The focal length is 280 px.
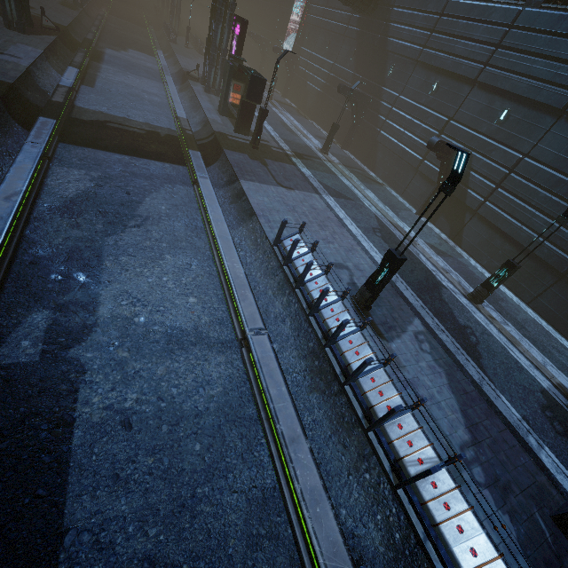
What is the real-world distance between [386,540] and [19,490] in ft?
23.1

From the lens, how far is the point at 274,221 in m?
12.9

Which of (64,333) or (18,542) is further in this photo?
(64,333)

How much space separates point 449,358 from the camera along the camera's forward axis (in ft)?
33.1

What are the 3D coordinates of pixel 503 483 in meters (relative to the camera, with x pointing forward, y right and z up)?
(7.19, 5.56, -5.04)

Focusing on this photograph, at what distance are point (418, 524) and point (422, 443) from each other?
148 centimetres

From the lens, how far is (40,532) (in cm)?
471

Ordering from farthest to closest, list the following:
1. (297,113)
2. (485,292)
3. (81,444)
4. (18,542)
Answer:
(297,113)
(485,292)
(81,444)
(18,542)

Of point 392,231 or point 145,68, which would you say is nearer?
point 392,231

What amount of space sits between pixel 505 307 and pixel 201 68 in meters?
39.3

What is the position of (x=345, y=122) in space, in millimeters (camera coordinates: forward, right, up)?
(29625, 6434, 16896)

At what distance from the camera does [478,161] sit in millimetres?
18172

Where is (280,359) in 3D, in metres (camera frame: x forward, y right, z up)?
(8.71, -0.12, -2.33)

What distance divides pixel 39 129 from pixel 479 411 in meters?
20.1

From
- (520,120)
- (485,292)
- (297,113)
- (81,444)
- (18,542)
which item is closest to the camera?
(18,542)

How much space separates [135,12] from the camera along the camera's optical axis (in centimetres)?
6006

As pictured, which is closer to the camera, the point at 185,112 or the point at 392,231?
the point at 392,231

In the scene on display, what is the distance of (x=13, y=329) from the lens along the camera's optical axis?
6.82 metres

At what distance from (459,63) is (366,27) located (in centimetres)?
1249

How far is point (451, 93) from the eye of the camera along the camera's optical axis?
19.9 meters

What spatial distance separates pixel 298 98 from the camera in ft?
124

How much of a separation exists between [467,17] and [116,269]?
26409 millimetres

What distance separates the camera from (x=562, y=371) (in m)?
12.2
